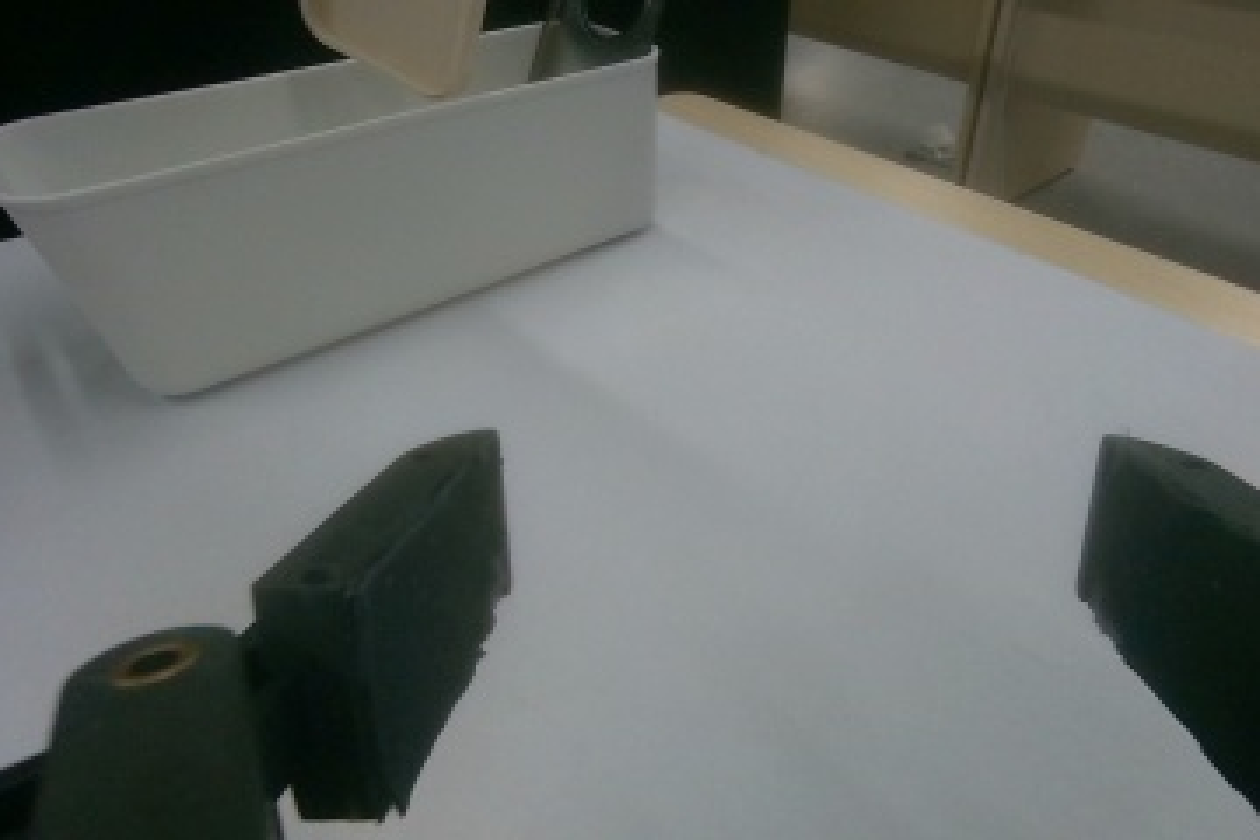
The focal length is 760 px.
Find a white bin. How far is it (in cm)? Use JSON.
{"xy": [257, 215], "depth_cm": 29.6}
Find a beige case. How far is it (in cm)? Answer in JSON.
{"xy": [411, 36], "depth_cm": 32.3}
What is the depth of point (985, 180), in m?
1.86
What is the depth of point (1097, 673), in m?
0.22
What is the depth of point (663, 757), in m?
0.21
